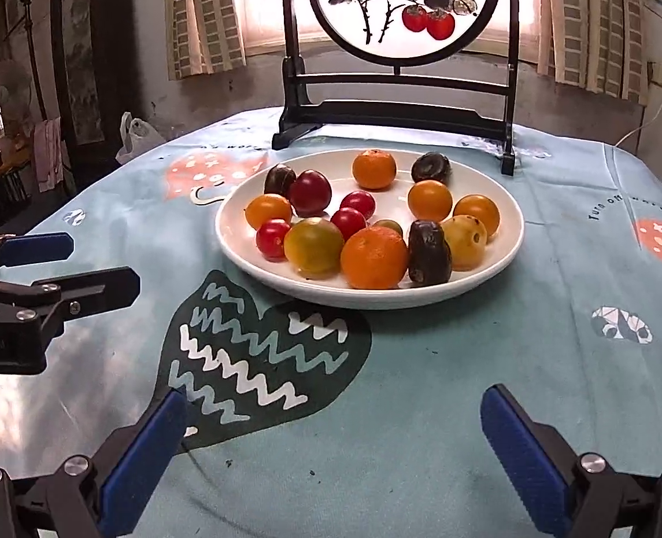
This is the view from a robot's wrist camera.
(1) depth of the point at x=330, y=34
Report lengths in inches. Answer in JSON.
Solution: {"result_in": 19.1}
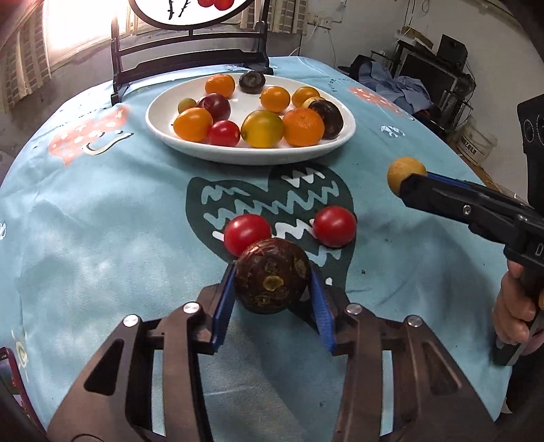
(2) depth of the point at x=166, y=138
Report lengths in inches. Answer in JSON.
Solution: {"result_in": 5.9}
